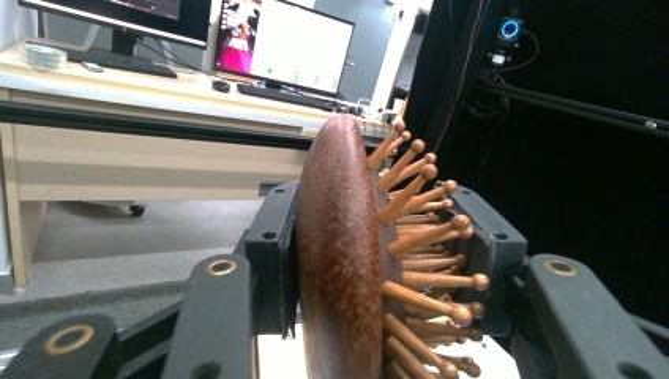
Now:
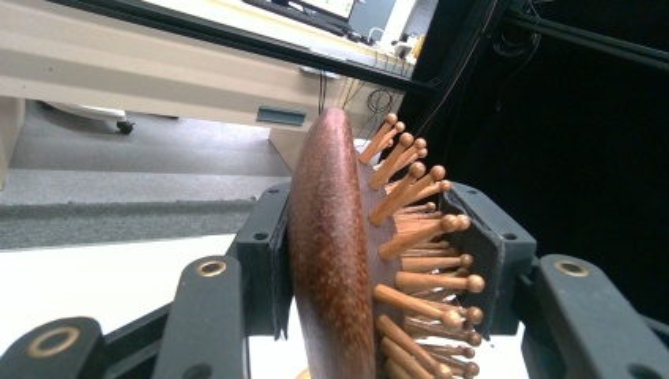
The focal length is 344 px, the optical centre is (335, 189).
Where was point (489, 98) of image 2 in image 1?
[473, 155]
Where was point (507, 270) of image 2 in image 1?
on the gripper
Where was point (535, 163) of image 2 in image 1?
[524, 213]
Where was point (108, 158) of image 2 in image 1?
[122, 242]
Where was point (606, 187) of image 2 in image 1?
[593, 233]
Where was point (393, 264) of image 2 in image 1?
moved
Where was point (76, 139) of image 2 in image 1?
[92, 227]
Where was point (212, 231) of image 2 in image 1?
hidden
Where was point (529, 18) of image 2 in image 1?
[496, 85]
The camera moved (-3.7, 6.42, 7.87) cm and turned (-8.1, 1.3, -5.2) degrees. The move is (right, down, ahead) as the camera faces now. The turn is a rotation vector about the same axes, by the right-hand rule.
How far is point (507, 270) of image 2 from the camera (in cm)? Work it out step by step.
Same point in image 1: it moves with the camera, so can't triangulate
Depth by eye ~ 8.2 cm
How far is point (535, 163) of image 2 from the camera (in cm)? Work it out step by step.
Same point in image 1: (524, 213)
Lens distortion: small
With the camera's turn undone = (524, 213) rotated by (8.1, -1.3, 5.2) degrees = (513, 181)
Disparity in x = 513 - 535 = -22 px
Pixels from centre = 513 - 335 = 178 px
Depth = (focal length * move right - pixels from centre * move ahead) / disparity = (344 * (-3.7) - 178 * 7.87) / (-22) = (-1272.8 - 1400.86) / (-22) = -2673.66 / (-22) = 121.5 cm
